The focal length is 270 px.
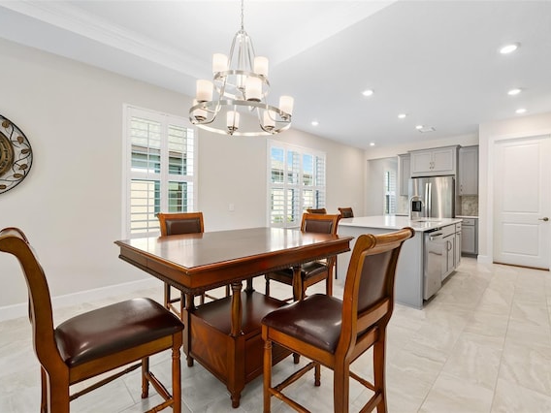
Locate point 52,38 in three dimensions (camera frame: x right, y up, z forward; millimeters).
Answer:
(-2095, 1592, 2628)

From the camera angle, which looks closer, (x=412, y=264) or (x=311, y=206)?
(x=412, y=264)

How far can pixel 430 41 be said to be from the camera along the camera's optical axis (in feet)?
8.03

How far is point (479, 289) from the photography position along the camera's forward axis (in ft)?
11.1

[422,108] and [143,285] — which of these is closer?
[143,285]

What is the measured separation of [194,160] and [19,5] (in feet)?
7.00

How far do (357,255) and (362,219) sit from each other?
3.10 metres

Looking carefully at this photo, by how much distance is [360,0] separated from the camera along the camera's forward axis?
2.16m

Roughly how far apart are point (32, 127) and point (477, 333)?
470cm

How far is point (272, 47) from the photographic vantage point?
285 cm

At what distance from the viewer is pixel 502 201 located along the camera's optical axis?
4.73 m

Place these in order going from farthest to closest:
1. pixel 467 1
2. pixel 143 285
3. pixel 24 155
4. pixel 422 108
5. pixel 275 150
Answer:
pixel 275 150, pixel 422 108, pixel 143 285, pixel 24 155, pixel 467 1

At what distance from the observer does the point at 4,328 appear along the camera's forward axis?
254cm

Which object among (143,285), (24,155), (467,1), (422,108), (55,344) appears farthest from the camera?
(422,108)

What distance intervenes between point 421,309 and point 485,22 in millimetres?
2767

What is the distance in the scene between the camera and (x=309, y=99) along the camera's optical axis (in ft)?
13.0

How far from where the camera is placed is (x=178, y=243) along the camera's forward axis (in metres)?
1.76

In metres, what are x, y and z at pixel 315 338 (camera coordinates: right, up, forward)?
(0.17, -0.57, 1.13)

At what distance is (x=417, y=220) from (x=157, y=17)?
12.6 ft

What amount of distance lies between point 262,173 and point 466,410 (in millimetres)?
4090

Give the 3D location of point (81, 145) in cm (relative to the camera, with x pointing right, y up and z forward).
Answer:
(-216, 68, 309)

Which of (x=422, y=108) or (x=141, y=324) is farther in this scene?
(x=422, y=108)

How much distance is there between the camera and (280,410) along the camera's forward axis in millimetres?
1468
